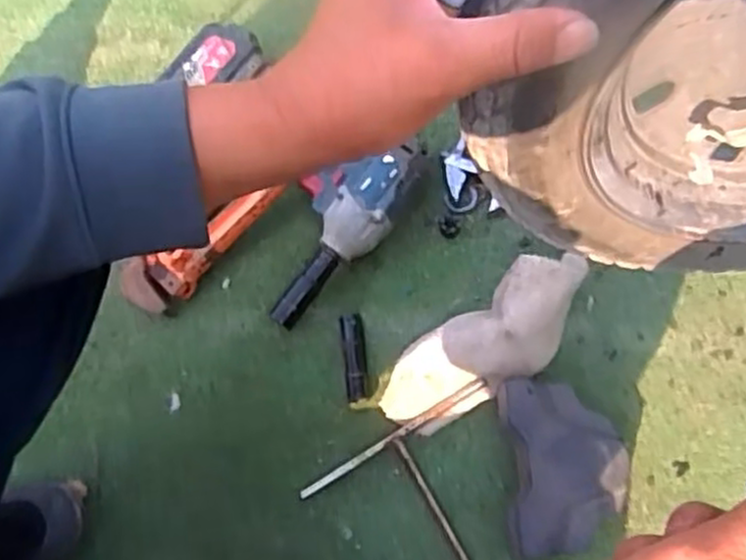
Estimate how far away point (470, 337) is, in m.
0.619
